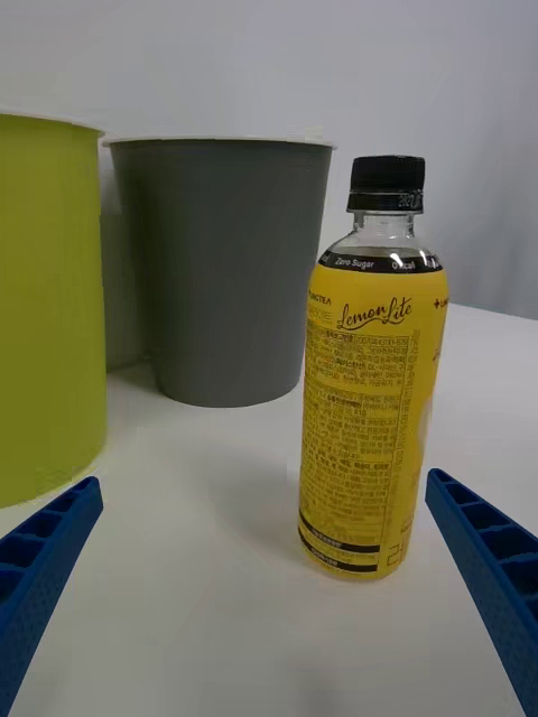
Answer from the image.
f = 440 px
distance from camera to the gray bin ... 0.36 metres.
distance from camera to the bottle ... 0.18 metres.
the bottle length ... 0.20 metres.
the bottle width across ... 0.06 metres.
